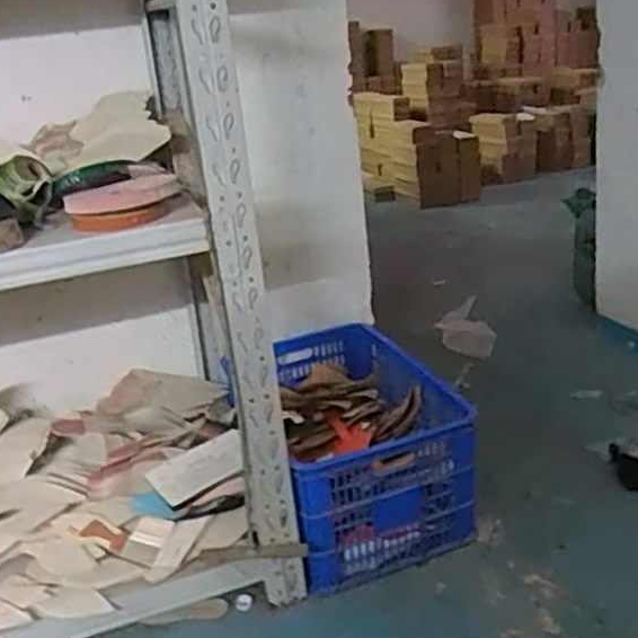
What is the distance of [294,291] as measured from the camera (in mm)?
2044

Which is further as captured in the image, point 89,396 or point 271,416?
point 89,396

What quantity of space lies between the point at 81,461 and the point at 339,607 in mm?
615

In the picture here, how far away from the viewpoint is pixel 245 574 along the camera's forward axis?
1.447 metres

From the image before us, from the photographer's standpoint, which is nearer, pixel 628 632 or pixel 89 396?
pixel 628 632

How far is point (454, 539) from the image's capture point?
1.595m

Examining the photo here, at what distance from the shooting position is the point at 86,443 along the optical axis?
169.1 cm

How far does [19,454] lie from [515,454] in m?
1.145

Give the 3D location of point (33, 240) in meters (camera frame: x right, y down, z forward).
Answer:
(-0.447, -0.123, 1.167)

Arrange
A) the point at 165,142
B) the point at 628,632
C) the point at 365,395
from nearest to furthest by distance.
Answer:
the point at 628,632 < the point at 165,142 < the point at 365,395

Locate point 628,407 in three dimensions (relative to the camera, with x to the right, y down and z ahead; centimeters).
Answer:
(81.7, 23.1, 200.9)

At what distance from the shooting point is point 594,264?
8.528 ft

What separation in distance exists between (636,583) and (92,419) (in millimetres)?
1190

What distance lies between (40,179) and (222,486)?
677 mm

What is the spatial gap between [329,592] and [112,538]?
43.2 centimetres

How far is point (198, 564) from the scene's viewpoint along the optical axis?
1.434 meters

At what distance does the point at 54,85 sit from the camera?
1572 mm

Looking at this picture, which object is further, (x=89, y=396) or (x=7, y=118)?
(x=89, y=396)

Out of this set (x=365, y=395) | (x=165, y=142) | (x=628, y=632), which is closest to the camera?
(x=628, y=632)

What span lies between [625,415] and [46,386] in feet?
4.774

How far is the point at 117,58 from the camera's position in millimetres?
1566

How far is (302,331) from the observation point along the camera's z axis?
2.052 meters

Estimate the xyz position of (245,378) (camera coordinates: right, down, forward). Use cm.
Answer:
(-13.1, 10.3, 134.0)
